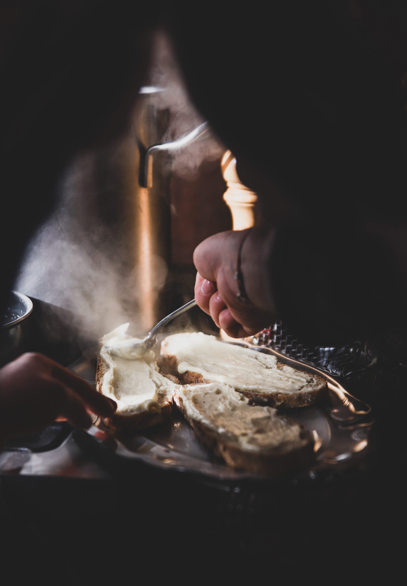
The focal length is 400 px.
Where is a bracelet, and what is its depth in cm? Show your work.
Pixel: (239, 274)
Edge pixels: (240, 302), (247, 231)
Apparent size = √((247 − 240)² + (302 − 231)²) = 71 px
Physical size ≈ 5.4 cm
Distance = focal length × physical size / apparent size = 400 × 5.4 / 71 = 30.4 cm
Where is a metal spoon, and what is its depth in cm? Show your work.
Pixel: (164, 322)
Edge pixels: (144, 344), (193, 299)
Apparent size = √((193 − 144)² + (344 − 299)²) = 67 px
Physical size ≈ 6.4 cm
Distance = focal length × physical size / apparent size = 400 × 6.4 / 67 = 38.2 cm
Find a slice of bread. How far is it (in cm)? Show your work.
Pixel: (241, 371)
Edge pixels: (161, 346), (325, 396)
Apparent size = √((325 − 161)² + (396 − 346)²) = 171 px
Physical size ≈ 15.4 cm
Distance = focal length × physical size / apparent size = 400 × 15.4 / 171 = 36.0 cm
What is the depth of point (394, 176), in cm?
25.2
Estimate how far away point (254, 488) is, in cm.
22.6
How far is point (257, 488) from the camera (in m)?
0.226
